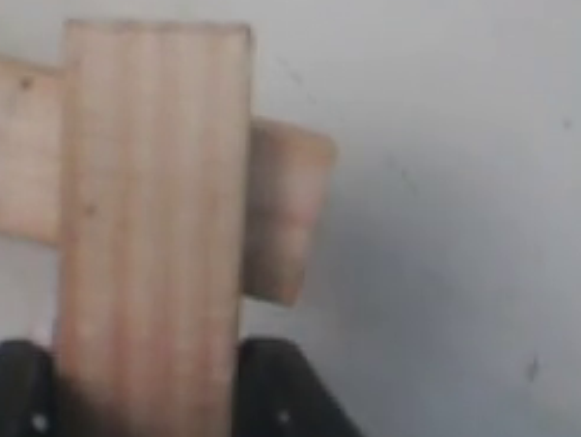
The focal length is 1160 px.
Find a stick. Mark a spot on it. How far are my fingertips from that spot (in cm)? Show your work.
Where the fingertips would meet: pixel (147, 431), depth ≈ 12.0 cm
Stick: pixel (159, 93), depth ≈ 9.8 cm
Forward = object depth - fingertip depth = 9.8 - 12.0 = -2.2 cm
Right of the fingertips ≈ 0.1 cm
Down from the fingertips ≈ -3.4 cm
Distance = √(forward² + right² + down²) = √((-2.2)² + 0.1² + (-3.4)²) = 4.1 cm
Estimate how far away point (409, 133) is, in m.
0.170
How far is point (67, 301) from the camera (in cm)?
10.1
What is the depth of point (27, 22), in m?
0.162
